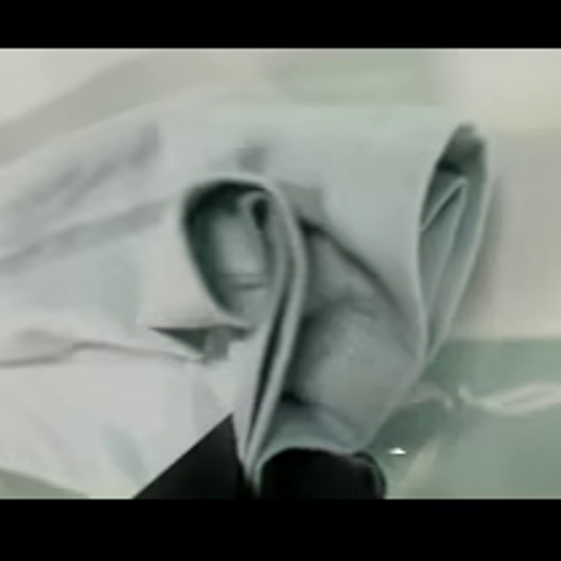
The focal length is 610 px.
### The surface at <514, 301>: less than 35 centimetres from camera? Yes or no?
Yes

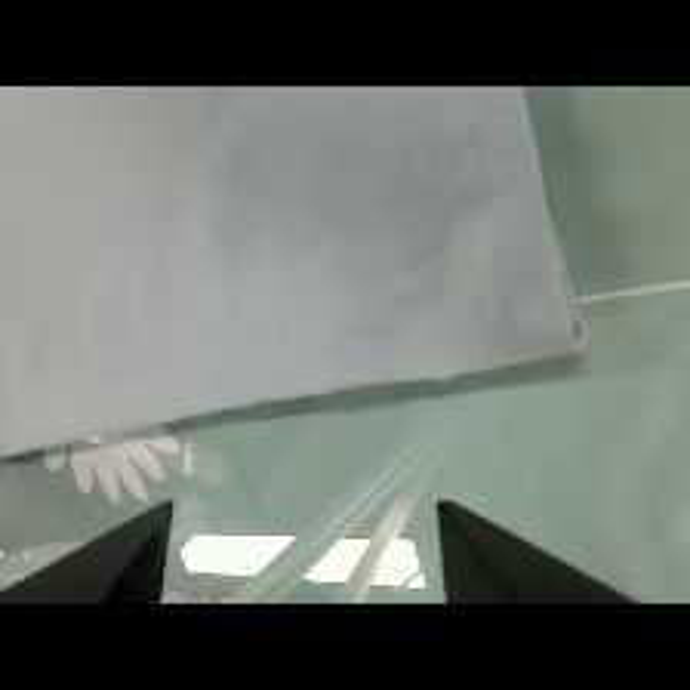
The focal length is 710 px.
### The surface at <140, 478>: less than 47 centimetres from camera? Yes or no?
Yes

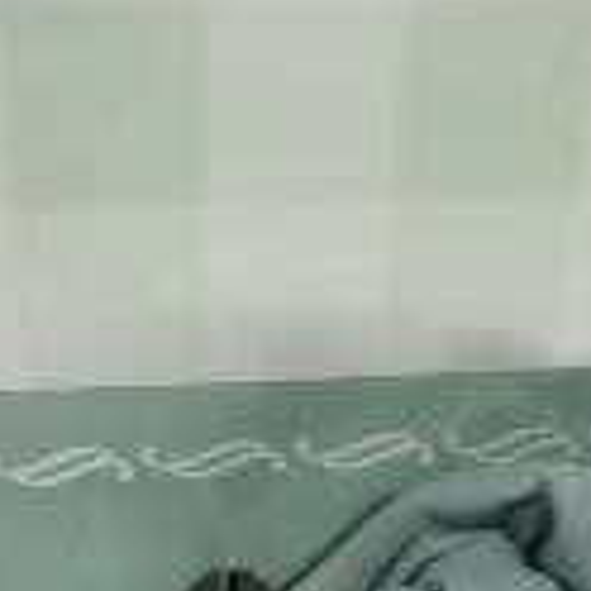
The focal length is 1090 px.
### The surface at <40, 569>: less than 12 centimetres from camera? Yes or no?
No

